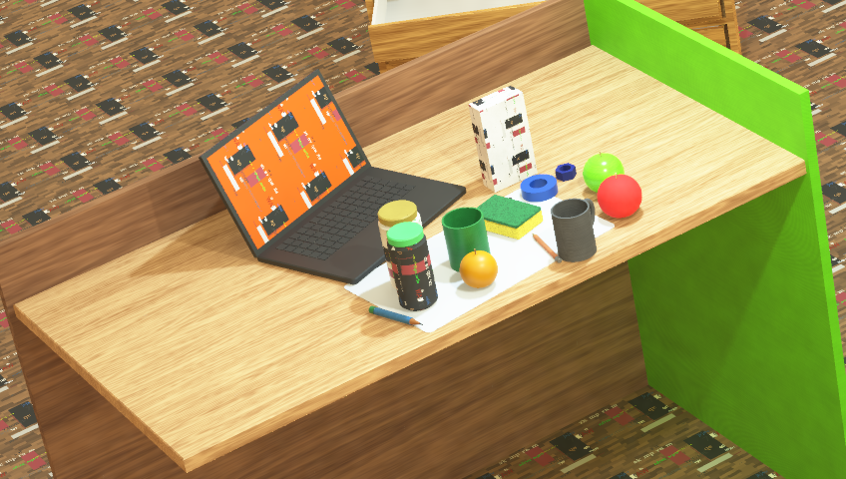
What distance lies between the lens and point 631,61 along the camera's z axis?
5.670m

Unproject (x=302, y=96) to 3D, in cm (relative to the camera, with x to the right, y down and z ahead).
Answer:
(-21.4, -25.5, 541.1)

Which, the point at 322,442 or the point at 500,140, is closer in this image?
the point at 500,140

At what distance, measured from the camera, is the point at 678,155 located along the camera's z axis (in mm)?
5353

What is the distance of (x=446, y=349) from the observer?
5.867 meters

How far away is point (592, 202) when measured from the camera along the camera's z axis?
5135 mm

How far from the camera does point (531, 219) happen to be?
5.207 metres

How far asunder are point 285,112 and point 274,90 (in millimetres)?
2244

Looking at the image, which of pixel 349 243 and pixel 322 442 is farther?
pixel 322 442

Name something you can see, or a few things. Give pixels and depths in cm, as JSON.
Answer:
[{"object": "marker", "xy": [393, 315], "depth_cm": 503.4}, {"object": "jar", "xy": [411, 266], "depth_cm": 500.5}]

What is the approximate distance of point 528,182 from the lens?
5.324 m

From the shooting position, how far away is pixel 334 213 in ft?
17.601

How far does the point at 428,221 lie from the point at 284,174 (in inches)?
10.78

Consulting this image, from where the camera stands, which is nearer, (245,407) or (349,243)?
(245,407)

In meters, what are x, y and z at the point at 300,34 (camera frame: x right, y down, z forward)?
(-0.316, -0.531, 7.863)

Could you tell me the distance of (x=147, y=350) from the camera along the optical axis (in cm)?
510.4

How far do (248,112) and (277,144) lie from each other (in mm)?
2193

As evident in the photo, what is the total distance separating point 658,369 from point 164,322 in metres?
1.309
